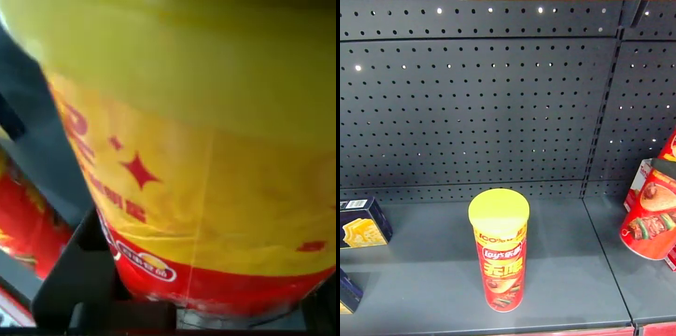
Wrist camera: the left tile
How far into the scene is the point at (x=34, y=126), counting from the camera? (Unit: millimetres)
614 millimetres.
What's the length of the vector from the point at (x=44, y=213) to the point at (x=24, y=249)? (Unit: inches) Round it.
2 inches.
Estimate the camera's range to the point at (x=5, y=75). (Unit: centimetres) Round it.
74 centimetres.
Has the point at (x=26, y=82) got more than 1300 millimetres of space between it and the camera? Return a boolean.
False
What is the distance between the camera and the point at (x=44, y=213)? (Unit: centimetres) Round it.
33 centimetres.
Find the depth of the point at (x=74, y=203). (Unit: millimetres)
462 millimetres.
